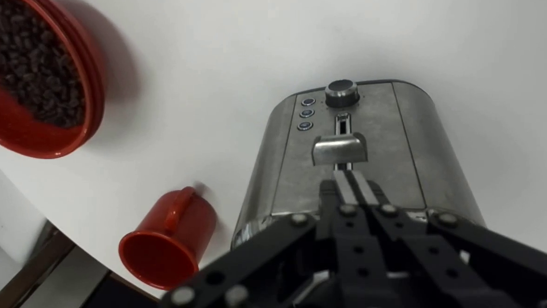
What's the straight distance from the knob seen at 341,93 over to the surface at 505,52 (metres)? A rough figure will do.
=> 0.14 m
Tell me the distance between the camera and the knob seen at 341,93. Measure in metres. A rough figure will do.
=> 0.25 m
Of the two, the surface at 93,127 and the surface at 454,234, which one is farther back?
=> the surface at 93,127
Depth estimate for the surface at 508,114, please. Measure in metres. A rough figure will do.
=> 0.29 m
